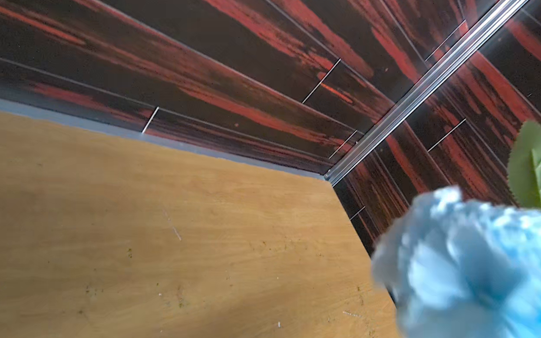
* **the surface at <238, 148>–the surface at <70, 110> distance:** 26.6 cm
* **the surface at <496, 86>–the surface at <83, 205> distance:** 77.7 cm
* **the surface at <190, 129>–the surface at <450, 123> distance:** 57.8 cm
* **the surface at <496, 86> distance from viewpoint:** 58.6 cm
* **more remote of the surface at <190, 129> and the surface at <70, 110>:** The surface at <190, 129>
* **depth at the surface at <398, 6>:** 50.4 cm
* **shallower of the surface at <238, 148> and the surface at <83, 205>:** The surface at <83, 205>
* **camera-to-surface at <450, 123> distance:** 64.7 cm
